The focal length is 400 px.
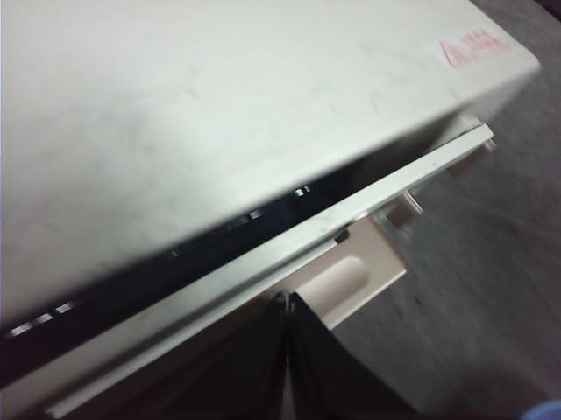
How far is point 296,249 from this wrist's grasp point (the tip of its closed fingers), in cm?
1.9

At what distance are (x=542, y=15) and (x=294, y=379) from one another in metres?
0.81

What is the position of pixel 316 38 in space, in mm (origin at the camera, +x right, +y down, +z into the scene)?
(12, -72, 165)

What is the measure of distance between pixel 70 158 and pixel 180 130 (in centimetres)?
3.2

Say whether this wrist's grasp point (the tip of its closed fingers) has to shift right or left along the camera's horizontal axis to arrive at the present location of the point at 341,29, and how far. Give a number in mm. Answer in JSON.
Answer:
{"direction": "right", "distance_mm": 22}

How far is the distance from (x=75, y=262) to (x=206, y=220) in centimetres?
3.5

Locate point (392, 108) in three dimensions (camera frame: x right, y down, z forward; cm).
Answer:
(4.1, -4.0, 15.6)

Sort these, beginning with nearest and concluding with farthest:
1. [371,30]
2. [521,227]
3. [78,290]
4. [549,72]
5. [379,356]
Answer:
[78,290] → [371,30] → [379,356] → [521,227] → [549,72]

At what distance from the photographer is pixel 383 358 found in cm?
32.0

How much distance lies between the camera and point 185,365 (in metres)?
0.17

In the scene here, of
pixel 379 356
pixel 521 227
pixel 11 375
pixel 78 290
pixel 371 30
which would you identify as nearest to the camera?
pixel 78 290

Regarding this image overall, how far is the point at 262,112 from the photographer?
0.14 m

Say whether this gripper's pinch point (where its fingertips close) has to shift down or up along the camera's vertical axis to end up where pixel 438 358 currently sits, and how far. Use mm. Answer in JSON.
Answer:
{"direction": "down", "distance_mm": 93}

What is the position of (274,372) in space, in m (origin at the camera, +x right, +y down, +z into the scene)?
(-0.003, 0.039, 0.096)

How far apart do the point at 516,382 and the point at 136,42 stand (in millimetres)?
378

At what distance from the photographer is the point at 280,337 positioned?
101mm

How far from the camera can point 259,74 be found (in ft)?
0.48

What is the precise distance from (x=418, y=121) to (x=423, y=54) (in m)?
0.04

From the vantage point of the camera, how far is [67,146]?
115 millimetres

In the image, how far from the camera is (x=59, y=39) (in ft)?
0.44

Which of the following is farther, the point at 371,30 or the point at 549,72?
the point at 549,72

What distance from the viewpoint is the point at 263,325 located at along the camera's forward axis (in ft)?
0.33

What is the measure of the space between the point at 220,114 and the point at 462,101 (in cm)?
10.5

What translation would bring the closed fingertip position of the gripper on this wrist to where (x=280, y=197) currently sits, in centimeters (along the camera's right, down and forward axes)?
(-0.3, -3.4, 0.7)

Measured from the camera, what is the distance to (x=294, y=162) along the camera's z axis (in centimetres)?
13.3

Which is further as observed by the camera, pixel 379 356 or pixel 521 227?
pixel 521 227

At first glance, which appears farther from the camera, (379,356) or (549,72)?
(549,72)
